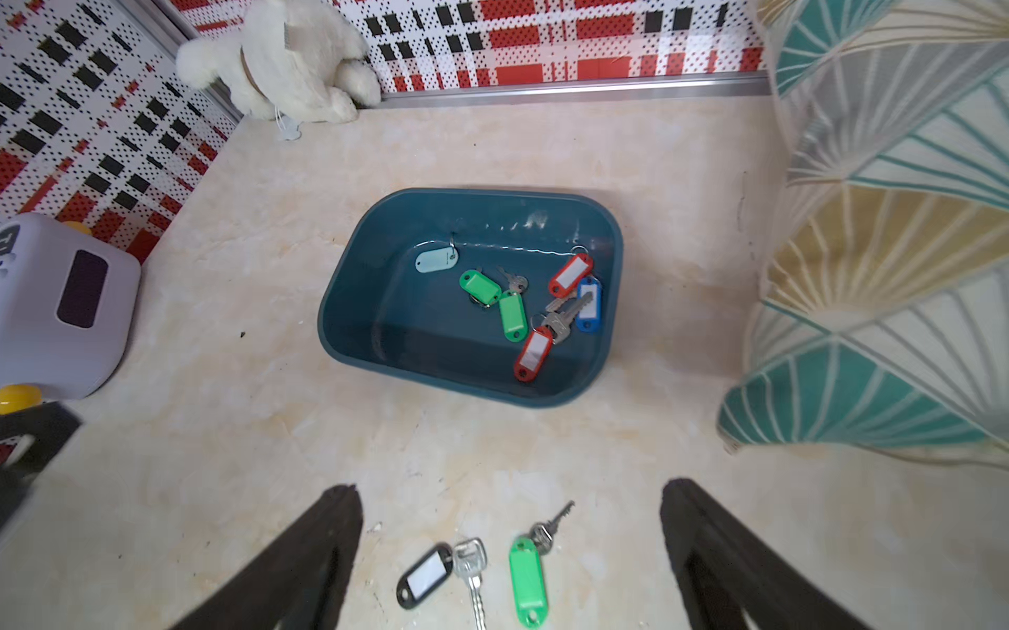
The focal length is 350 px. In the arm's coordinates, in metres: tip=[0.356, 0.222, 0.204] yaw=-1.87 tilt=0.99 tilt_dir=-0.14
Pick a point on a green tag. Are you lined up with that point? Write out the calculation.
Green tag: at (523, 556)
Spot straight below the gripper: (572, 518)
Offset right in the picture ~ -0.036 m
Offset up in the picture ~ -0.023 m
Picture right, in the arm's axes = (cos(yaw), sin(yaw)) = (cos(-1.87), sin(-1.87)) = (-0.295, -0.956)
Picture up, in the arm's axes = (-sin(yaw), cos(yaw)) = (0.956, -0.295)
Move = offset right * picture right + offset up * picture up = -0.036 * (-0.295, -0.956) + (-0.023) * (0.956, -0.295) = (-0.011, 0.041) m
Goal = tip + move = (0.356, 0.222) + (-0.011, 0.041) = (0.345, 0.263) m
Distance to move = sqrt((-0.011)**2 + 0.041**2) = 0.042 m
Lined up (within 0.02 m)? 0.042 >= 0.02, so no
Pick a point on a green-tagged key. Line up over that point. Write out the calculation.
Green-tagged key: at (513, 311)
Spot straight below the gripper: (572, 518)
Offset right in the picture ~ -0.039 m
Offset up in the picture ~ 0.156 m
Picture right, in the arm's axes = (cos(yaw), sin(yaw)) = (cos(-1.87), sin(-1.87)) = (-0.295, -0.956)
Picture up, in the arm's axes = (-sin(yaw), cos(yaw)) = (0.956, -0.295)
Move = offset right * picture right + offset up * picture up = -0.039 * (-0.295, -0.956) + 0.156 * (0.956, -0.295) = (0.161, -0.009) m
Goal = tip + move = (0.356, 0.222) + (0.161, -0.009) = (0.517, 0.213) m
Distance to move = sqrt(0.161**2 + (-0.009)**2) = 0.161 m
Lined up to begin with (within 0.02 m)? 0.161 >= 0.02, so no
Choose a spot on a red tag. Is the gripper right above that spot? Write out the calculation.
Red tag: at (576, 270)
Spot straight below the gripper: (572, 518)
Offset right in the picture ~ 0.021 m
Offset up in the picture ~ 0.189 m
Picture right, in the arm's axes = (cos(yaw), sin(yaw)) = (cos(-1.87), sin(-1.87)) = (-0.295, -0.956)
Picture up, in the arm's axes = (-sin(yaw), cos(yaw)) = (0.956, -0.295)
Move = offset right * picture right + offset up * picture up = 0.021 * (-0.295, -0.956) + 0.189 * (0.956, -0.295) = (0.174, -0.076) m
Goal = tip + move = (0.356, 0.222) + (0.174, -0.076) = (0.530, 0.146) m
Distance to move = sqrt(0.174**2 + (-0.076)**2) = 0.190 m
Lined up (within 0.02 m)? 0.190 >= 0.02, so no
